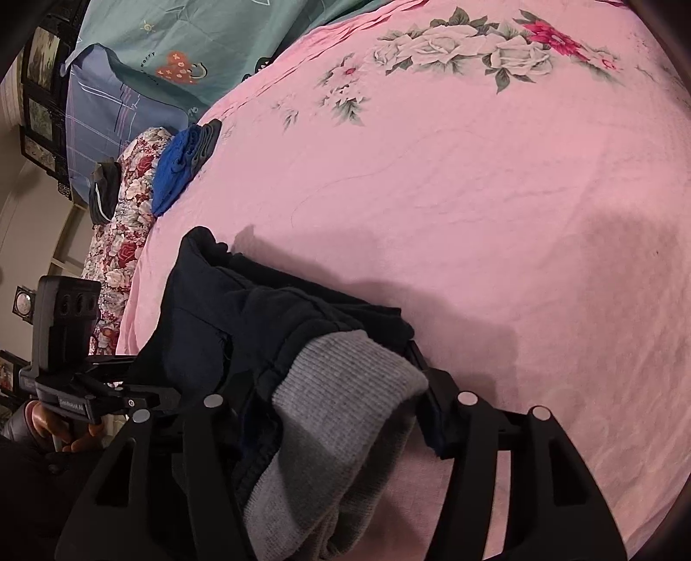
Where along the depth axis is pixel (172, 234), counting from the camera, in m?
0.441
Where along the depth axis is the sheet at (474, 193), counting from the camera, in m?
0.129
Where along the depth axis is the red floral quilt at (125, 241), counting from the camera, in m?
0.544
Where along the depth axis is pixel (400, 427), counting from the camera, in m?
0.087
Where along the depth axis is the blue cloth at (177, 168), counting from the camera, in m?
0.442
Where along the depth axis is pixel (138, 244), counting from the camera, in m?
0.572
